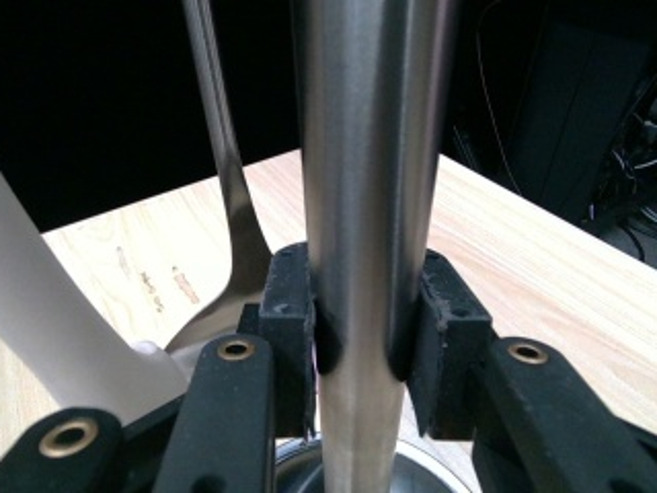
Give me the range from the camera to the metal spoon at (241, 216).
11.1 cm
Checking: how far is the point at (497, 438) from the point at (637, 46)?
119.9 cm
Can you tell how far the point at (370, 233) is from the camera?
6.4 cm
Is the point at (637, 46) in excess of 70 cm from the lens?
yes
